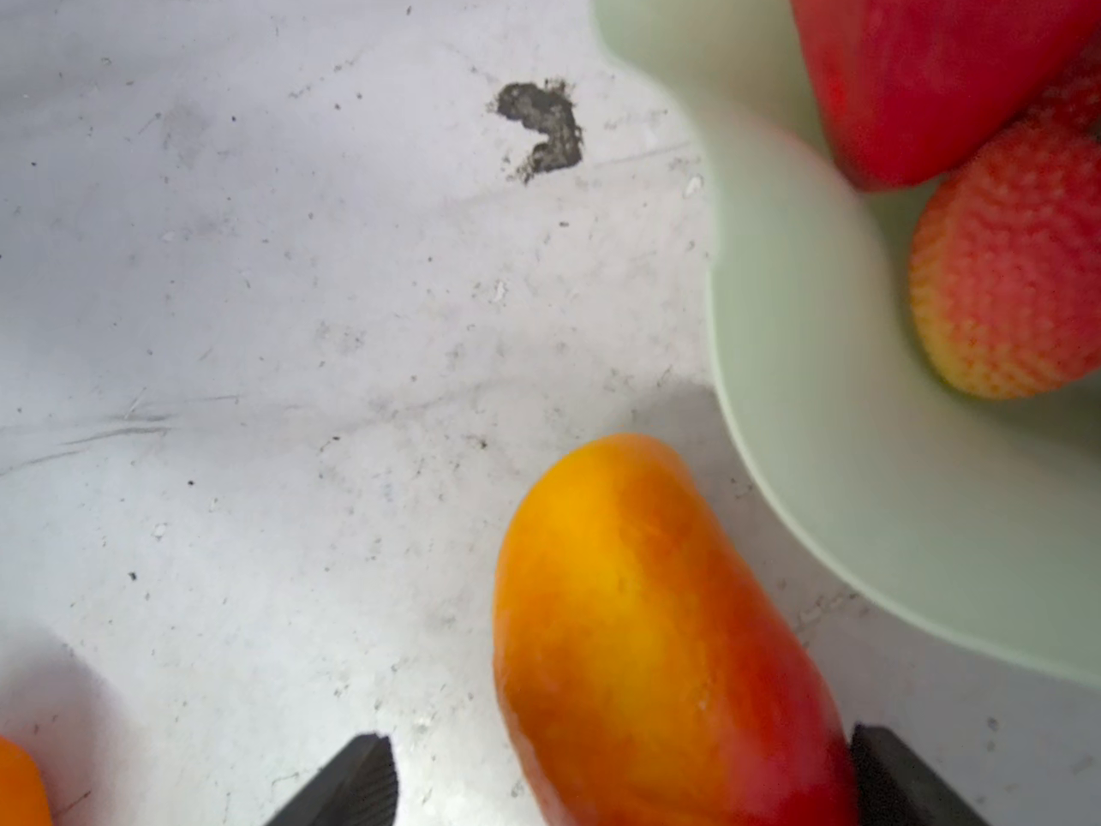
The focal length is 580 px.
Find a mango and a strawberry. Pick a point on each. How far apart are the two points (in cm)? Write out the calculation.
Mango: pixel (666, 702), depth ≈ 8.0 cm
Strawberry: pixel (1049, 252), depth ≈ 8.1 cm
Offset in the image plane ≈ 8.0 cm
Depth offset = 8.1 - 8.0 = 0.1 cm
Total distance = √(offset in the image plane² + depth offset²) = √(8.0² + 0.1²) = 8.0 cm
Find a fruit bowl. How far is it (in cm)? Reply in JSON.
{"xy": [1003, 520], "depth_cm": 7.2}
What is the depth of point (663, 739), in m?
0.079
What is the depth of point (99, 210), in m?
0.185
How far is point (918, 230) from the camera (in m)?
0.096
